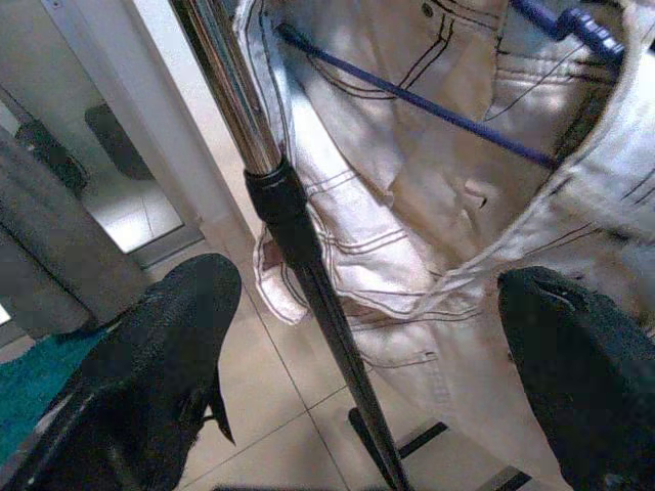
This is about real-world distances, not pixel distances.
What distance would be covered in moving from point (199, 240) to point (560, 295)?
127.3 centimetres

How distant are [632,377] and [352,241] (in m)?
0.229

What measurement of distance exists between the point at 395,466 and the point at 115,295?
81.3 cm

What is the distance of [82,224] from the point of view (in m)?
0.931

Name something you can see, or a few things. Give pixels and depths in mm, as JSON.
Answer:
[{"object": "rack post", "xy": [296, 234], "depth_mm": 234}]

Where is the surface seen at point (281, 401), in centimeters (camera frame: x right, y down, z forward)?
(-10.8, 33.8, 89.6)

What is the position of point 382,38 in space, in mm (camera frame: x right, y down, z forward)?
(26, -107, 214)

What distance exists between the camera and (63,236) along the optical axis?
911 millimetres

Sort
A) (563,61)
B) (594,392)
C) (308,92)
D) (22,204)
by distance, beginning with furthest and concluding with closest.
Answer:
(22,204) > (308,92) > (563,61) > (594,392)

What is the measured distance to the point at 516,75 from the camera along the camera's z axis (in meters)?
0.162

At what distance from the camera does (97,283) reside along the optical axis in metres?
0.995

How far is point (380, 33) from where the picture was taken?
8.41 inches

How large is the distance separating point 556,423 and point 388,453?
1.524 feet

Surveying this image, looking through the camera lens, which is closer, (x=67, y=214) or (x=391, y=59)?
(x=391, y=59)

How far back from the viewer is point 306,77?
259 mm

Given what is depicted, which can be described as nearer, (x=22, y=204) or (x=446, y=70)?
(x=446, y=70)

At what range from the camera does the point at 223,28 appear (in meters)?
0.165

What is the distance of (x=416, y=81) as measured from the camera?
21.5 cm
